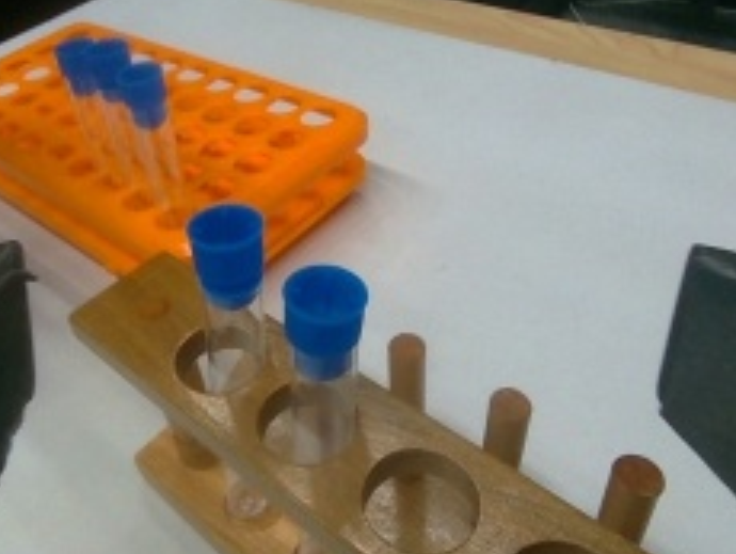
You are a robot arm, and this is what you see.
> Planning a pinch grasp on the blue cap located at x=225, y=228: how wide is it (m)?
Close to 0.013m.
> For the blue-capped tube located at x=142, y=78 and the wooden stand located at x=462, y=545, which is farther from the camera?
The blue-capped tube, by depth.
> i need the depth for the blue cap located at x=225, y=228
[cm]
Approximately 15.1cm.
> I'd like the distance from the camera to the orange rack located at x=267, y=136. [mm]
319mm.
